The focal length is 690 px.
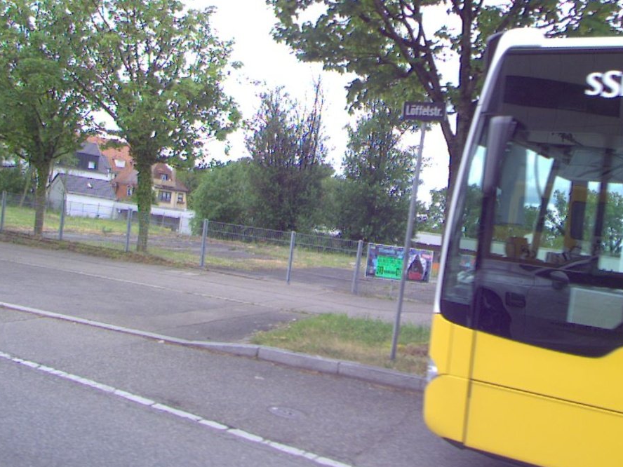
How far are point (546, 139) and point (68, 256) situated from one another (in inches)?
596

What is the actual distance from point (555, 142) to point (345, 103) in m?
5.20

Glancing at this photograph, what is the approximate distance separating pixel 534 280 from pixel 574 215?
257 centimetres

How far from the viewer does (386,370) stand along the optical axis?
7.24 meters

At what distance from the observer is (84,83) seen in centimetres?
1962

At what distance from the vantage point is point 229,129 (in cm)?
2065

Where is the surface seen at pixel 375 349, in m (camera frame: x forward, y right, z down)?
(8.41, 0.79, 1.37)

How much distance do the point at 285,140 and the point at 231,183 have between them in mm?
9727

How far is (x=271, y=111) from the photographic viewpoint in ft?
145

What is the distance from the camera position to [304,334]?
9016 millimetres

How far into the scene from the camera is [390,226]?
41351mm

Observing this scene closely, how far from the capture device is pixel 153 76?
18.9 meters

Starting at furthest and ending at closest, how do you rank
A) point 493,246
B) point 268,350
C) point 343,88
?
point 343,88 → point 268,350 → point 493,246

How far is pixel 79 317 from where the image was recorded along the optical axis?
936 cm

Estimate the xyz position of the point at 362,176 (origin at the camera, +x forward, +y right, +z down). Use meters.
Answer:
(41.54, 3.10, -3.31)

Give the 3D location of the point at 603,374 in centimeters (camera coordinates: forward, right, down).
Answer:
(393, 170, 79)

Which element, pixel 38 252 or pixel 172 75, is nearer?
pixel 38 252

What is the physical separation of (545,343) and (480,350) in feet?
1.34

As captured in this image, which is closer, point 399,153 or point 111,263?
point 111,263

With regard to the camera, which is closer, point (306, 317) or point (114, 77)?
point (306, 317)

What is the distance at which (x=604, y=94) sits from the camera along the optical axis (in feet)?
13.1

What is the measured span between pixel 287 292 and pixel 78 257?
242 inches

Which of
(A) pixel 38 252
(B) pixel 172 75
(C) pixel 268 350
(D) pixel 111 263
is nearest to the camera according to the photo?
(C) pixel 268 350
